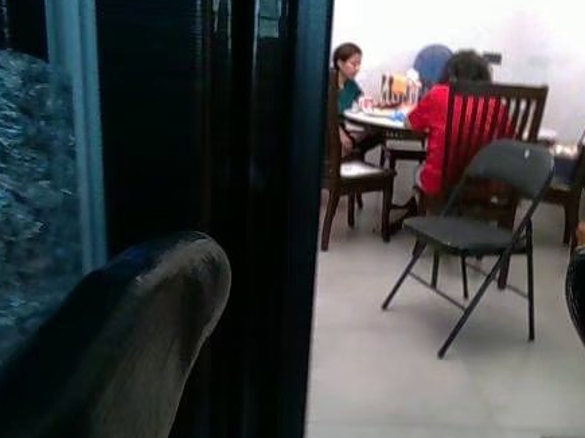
Out of the surface at (159, 165) and the surface at (160, 274), closest to the camera is the surface at (160, 274).
The z-distance from the camera to the surface at (283, 352) is 18.3cm.
Between the surface at (197, 195) and the surface at (195, 277), the more distant from the lens is the surface at (197, 195).
Seen from the camera, the surface at (257, 12) lies at a depth of 14.7cm.
By my estimate, the surface at (113, 89) is 13.5cm from the camera.
The surface at (195, 277) and the surface at (160, 274) are 1.2cm apart.
The distance separating the surface at (197, 195) and the surface at (283, 352) is roughly 6.5cm.
